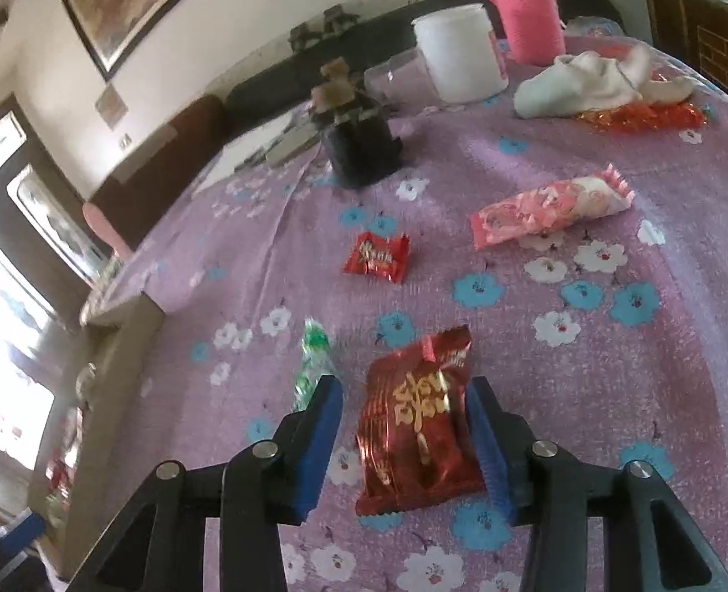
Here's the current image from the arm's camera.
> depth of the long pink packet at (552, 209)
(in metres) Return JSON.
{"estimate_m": 0.15}
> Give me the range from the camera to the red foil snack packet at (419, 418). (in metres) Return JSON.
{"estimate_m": 0.11}
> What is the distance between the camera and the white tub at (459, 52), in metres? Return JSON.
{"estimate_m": 0.27}
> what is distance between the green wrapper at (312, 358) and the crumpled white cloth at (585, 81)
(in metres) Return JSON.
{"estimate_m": 0.27}
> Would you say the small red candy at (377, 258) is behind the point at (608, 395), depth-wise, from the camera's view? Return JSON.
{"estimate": true}
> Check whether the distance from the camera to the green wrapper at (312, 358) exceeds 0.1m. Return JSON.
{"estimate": true}
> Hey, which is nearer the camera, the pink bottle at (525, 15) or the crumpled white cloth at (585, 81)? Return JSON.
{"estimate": "crumpled white cloth"}
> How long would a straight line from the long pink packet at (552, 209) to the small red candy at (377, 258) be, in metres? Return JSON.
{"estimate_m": 0.10}
